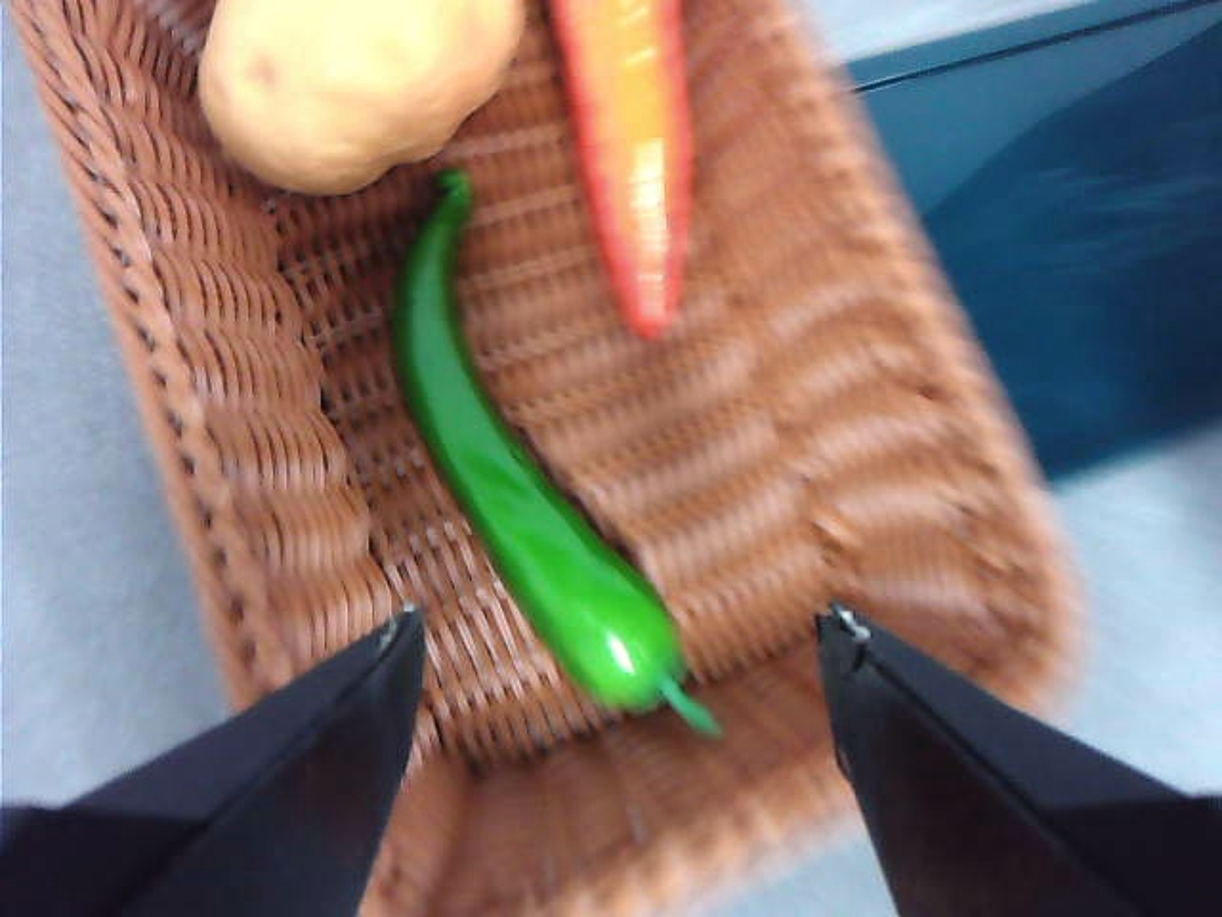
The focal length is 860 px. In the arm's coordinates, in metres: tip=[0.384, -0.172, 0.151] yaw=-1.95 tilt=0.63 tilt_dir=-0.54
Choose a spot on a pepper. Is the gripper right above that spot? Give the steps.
Pepper: at (600, 616)
Going straight down, the gripper lands at: (582, 659)
Error right in the picture ≈ 0.005 m
Error up in the picture ≈ 0.011 m
Picture right, in the arm's axes = (cos(yaw), sin(yaw)) = (cos(-1.95), sin(-1.95)) = (-0.370, -0.929)
Picture up, in the arm's axes = (-sin(yaw), cos(yaw)) = (0.929, -0.370)
Move = error right * picture right + error up * picture up = 0.005 * (-0.370, -0.929) + 0.011 * (0.929, -0.370) = (0.008, -0.009) m
Target = tip + move = (0.384, -0.172) + (0.008, -0.009) = (0.392, -0.181) m
Length of the move = sqrt(0.008^2 + (-0.009)^2) = 0.012 m
Lined up (within 0.02 m)? 0.012 < 0.02, so yes
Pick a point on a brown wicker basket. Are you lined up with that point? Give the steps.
Brown wicker basket: at (812, 444)
Going straight down, the gripper lands at: (582, 659)
Error right in the picture ≈ 0.073 m
Error up in the picture ≈ 0.067 m
Picture right, in the arm's axes = (cos(yaw), sin(yaw)) = (cos(-1.95), sin(-1.95)) = (-0.370, -0.929)
Picture up, in the arm's axes = (-sin(yaw), cos(yaw)) = (0.929, -0.370)
Move = error right * picture right + error up * picture up = 0.073 * (-0.370, -0.929) + 0.067 * (0.929, -0.370) = (0.035, -0.093) m
Target = tip + move = (0.384, -0.172) + (0.035, -0.093) = (0.419, -0.265) m
Length of the move = sqrt(0.035^2 + (-0.093)^2) = 0.099 m
Lined up (within 0.02 m)? 0.099 >= 0.02, so no
